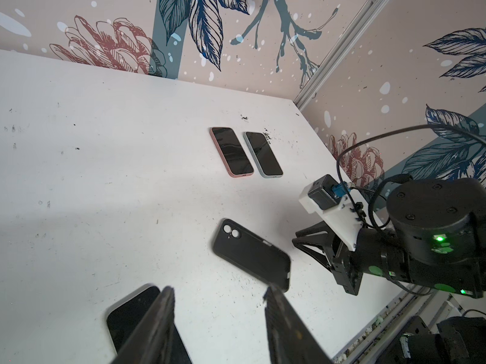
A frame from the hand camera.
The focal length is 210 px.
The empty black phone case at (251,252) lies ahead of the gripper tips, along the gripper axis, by 229 mm.
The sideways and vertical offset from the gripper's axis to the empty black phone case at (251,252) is 65 mm right and 207 mm down.
